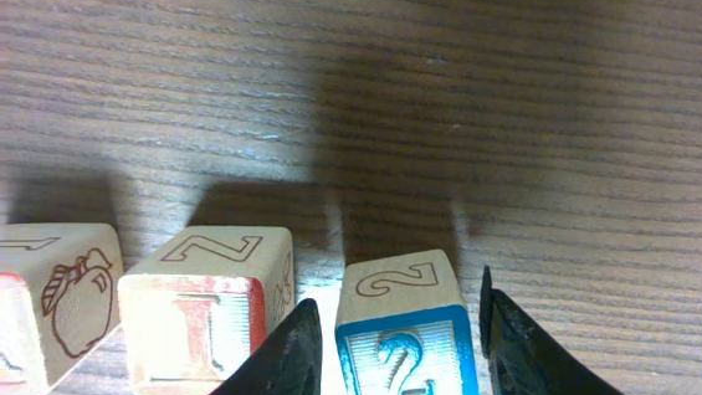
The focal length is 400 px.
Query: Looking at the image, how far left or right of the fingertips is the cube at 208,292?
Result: Probably 38 millimetres to the left.
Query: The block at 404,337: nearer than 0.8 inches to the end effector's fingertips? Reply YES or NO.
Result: YES
